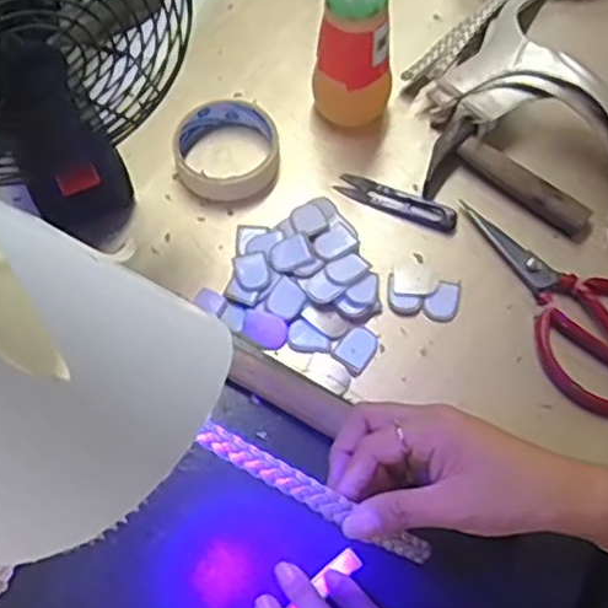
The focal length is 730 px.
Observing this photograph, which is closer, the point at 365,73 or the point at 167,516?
the point at 167,516

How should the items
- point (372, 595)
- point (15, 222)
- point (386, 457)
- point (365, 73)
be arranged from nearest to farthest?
point (15, 222) → point (386, 457) → point (372, 595) → point (365, 73)

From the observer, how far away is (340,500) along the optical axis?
1.239 feet

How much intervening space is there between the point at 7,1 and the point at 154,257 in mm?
229

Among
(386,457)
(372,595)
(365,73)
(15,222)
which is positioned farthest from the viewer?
(365,73)

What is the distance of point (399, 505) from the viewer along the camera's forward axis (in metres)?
0.371

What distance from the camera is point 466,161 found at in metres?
0.602

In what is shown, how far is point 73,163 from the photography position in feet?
1.769

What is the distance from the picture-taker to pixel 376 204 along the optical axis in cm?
59.8

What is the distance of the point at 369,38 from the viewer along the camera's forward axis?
545 mm

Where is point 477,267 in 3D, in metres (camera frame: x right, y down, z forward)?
(0.132, -0.028, 0.568)

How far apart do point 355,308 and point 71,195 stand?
9.04 inches

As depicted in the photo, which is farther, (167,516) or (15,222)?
(167,516)

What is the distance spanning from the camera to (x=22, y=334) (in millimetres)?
170

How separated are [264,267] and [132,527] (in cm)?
21.3

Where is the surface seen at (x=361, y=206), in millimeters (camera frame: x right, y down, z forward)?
(45, -77, 591)

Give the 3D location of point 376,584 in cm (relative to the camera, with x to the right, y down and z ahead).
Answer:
(4.4, 17.2, 44.7)

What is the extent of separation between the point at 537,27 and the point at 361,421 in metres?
0.443

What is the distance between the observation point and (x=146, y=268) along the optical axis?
57.2cm

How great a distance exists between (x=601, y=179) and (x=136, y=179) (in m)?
0.381

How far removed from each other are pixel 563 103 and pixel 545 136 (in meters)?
0.041

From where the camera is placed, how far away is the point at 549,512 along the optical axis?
0.369 meters

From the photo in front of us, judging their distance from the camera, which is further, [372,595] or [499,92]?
[499,92]
